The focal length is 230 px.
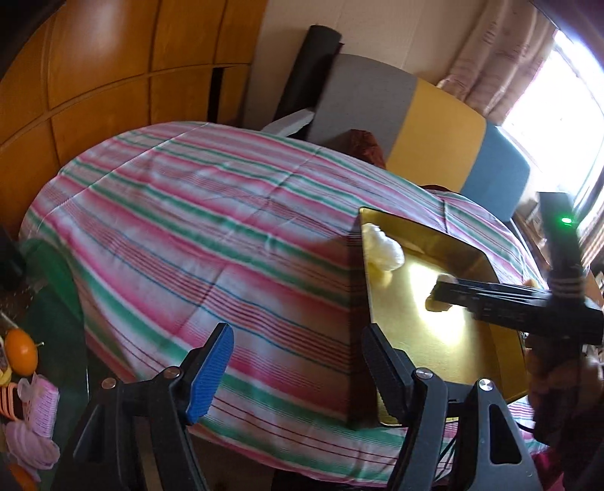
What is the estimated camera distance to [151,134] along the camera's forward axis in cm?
45.7

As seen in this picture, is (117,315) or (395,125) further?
(395,125)

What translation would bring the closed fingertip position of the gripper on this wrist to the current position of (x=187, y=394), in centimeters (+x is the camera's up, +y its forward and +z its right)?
(-1.1, -6.4, -3.9)

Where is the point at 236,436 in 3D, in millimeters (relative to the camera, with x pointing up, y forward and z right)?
(-145, 150, -51)

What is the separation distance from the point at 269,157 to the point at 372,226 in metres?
0.28

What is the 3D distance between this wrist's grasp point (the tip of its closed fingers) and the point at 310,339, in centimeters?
10.3

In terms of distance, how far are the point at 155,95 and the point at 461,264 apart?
3.375 ft

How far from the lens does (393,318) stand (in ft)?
0.86

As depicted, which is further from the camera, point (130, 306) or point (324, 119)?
point (324, 119)

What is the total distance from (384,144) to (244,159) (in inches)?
28.48

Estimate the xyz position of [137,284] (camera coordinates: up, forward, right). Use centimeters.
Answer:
(-2.3, 21.3, -17.6)

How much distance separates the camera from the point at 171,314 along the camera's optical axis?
0.667ft

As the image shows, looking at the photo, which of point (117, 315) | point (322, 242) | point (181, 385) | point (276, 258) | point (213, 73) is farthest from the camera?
point (213, 73)

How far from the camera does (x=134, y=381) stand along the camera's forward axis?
0.15 metres

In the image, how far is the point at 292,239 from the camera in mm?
311

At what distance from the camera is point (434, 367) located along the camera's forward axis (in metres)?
0.23

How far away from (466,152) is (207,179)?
105.4 centimetres

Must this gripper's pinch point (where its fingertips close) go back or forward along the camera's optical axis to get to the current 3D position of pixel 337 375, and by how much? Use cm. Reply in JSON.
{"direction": "forward", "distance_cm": 7.3}

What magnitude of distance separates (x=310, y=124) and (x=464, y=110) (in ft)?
2.40

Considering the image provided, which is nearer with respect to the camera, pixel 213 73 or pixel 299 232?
pixel 299 232

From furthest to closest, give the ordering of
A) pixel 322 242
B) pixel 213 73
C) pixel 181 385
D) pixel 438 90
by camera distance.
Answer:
pixel 213 73
pixel 438 90
pixel 322 242
pixel 181 385

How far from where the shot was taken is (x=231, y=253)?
273 millimetres

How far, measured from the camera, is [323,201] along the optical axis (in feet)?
1.26

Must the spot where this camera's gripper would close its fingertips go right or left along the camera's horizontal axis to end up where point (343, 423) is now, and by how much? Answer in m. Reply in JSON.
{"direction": "right", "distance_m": 0.043}

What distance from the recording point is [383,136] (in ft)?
2.78

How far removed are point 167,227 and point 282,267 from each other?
0.17 m

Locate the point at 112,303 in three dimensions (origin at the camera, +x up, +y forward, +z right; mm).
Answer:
(-42, 187, -196)
